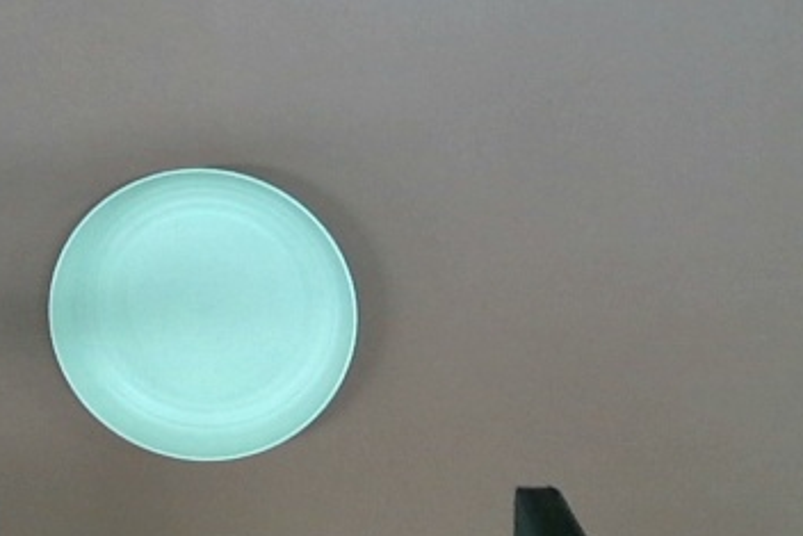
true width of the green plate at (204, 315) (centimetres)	22.1
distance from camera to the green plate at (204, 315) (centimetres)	65.8
